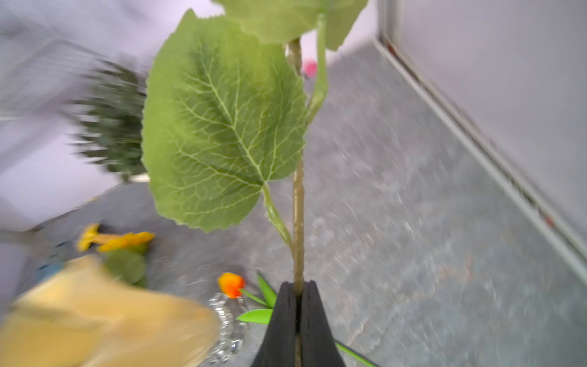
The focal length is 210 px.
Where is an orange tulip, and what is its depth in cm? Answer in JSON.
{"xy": [231, 283], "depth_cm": 32.9}
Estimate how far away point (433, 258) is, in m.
0.277
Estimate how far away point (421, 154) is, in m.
0.336
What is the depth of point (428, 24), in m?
0.392
